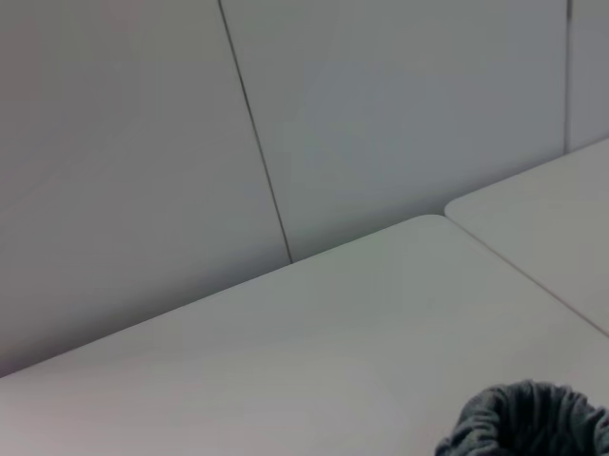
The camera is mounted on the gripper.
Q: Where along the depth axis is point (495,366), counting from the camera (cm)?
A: 49.9 centimeters
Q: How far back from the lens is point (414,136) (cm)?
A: 69.4 centimeters
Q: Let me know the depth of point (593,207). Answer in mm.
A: 660 millimeters
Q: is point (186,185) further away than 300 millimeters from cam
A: Yep
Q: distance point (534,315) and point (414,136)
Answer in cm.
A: 26.1 centimeters
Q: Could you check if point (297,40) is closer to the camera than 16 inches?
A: Nope
